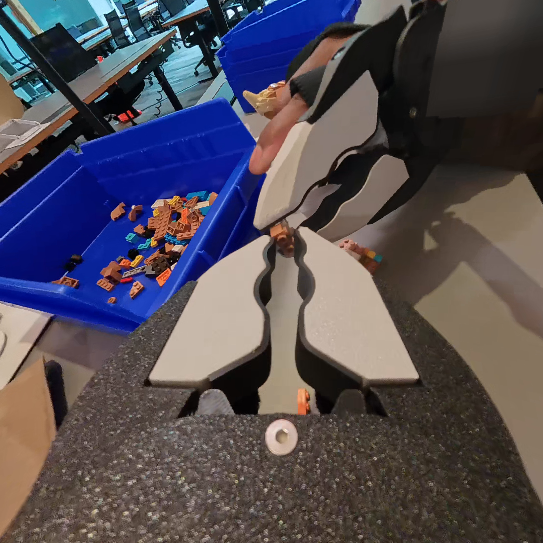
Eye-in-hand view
Input: How far off is the table seen at <483, 281> from whoever took this picture (mm)? Digits only.
Output: 222
Input: Quick one: depth of the small brown brick seen at <282, 235> (mm)? Digits only.
Output: 137
Input: Say whether the cardboard box seen at <0, 436> is located less than 100 millimetres from the camera that shot this. True or false?
Output: false
